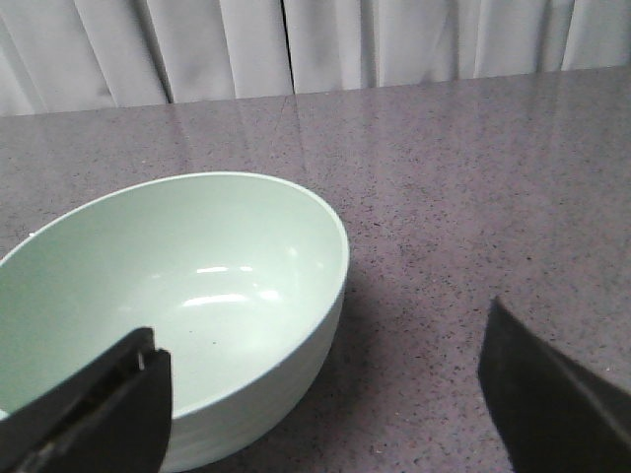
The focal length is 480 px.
Need to know how much deeper point [25, 109] is than point [127, 417].
Answer:
0.685 m.
dist point [135, 307] to point [190, 195]?
Answer:
0.086 m.
Distance, point [321, 236] to point [249, 446]?
Answer:
0.125 m.
Point [91, 251] is how far from the camera?
Answer:
0.320 m.
Point [321, 236]: more than 0.2 m from the lens or not? Return a boolean.
Answer:
True
